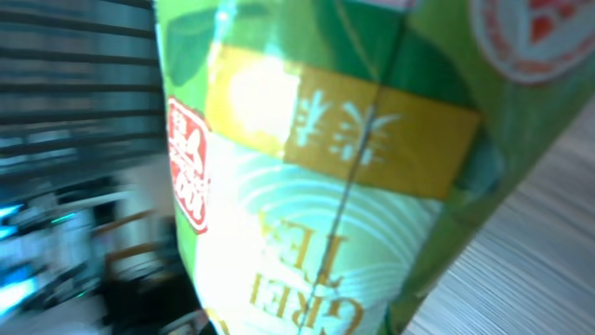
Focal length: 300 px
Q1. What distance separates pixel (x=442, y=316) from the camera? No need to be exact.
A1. Depth: 9 inches.

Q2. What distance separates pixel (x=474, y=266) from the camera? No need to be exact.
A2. Depth: 8 inches.

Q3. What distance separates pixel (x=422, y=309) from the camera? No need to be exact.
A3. Depth: 9 inches.

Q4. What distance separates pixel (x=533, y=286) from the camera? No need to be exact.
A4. Depth: 7 inches.

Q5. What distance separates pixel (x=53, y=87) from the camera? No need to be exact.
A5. Depth: 14 inches.

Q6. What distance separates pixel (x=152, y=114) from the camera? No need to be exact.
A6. Depth: 18 inches.

